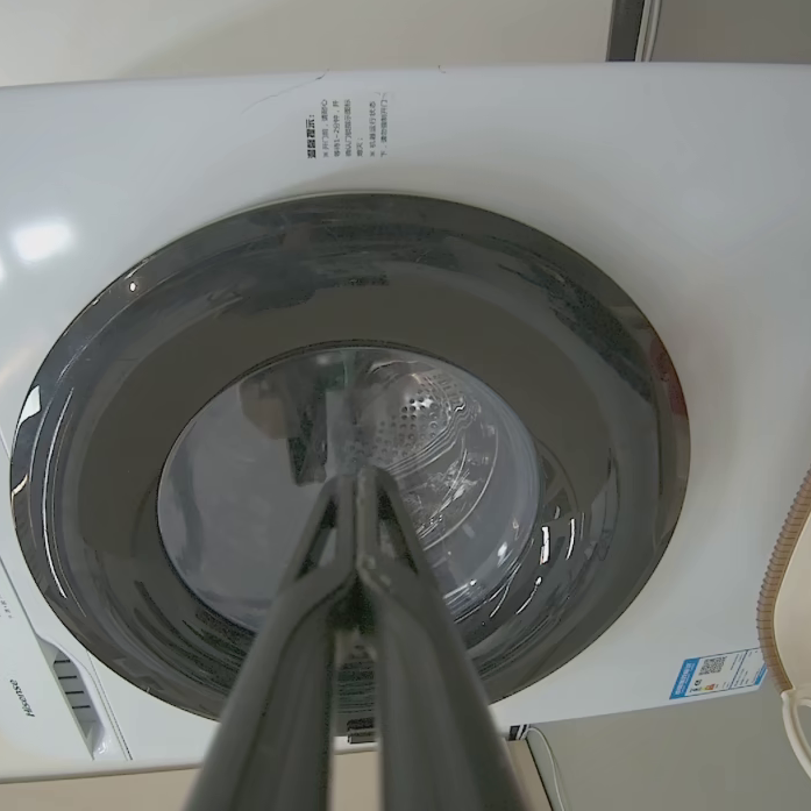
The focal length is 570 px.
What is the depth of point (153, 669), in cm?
46.4
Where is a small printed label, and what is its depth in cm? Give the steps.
Pixel: (344, 128)
Edge pixels: (300, 126), (389, 126)
Size in pixels = 389 - 300 = 89 px
Physical size ≈ 4.9 cm
Depth = focal length · physical size / size in pixels = 570 · 4.9 / 89 = 31.4 cm
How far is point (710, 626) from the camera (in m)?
0.524
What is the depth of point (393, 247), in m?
0.304
